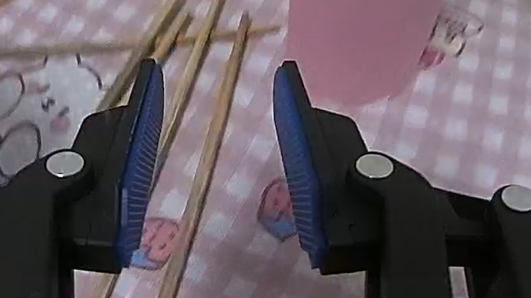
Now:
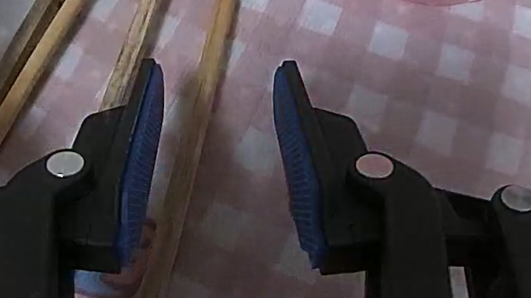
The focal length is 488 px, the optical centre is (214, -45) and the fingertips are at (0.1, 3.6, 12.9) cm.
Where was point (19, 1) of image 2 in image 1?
[91, 93]
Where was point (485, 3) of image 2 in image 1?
[388, 104]
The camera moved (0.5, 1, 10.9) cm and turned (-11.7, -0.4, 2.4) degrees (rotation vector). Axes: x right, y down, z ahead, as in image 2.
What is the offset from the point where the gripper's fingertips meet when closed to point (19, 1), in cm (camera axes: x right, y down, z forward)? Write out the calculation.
Match in image 1: (91, 93)
Lens distortion: significant, but it mostly cancels in the depth
With the camera's turn undone = (91, 93) rotated by (11.7, 0.4, -2.4) degrees = (103, -6)
Parallax in x = 103 - 19 = 84 px
Pixels from centre = 103 - 214 = -111 px
Depth = (focal length * move right - pixels from centre * move ahead) / parallax = (488 * 0.5 - (-111) * 10.9) / 84 = (244 - (-1209.9)) / 84 = 1453.9 / 84 = 17.3 cm
Right of the camera ≈ -7.4 cm
Down from the camera ≈ 1.7 cm
From the fingertips = (right, down, depth) - fingertips = (-7.4, 1.7, 17.3) - (0.1, 3.6, 12.9) = (-7.5, -1.9, 4.4) cm
Would the fingertips close on that exact spot? no
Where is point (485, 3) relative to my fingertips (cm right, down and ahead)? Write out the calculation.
Match in image 1: (388, 104)
Lens distortion: too large to triangulate
Depth by eye ≈ 15.2 cm
Right of the camera ≈ 9.5 cm
Down from the camera ≈ 1.7 cm
From the fingertips = (right, down, depth) - fingertips = (9.5, 1.7, 15.2) - (0.1, 3.6, 12.9) = (9.4, -1.9, 2.3) cm
Would the fingertips close on that exact spot? no
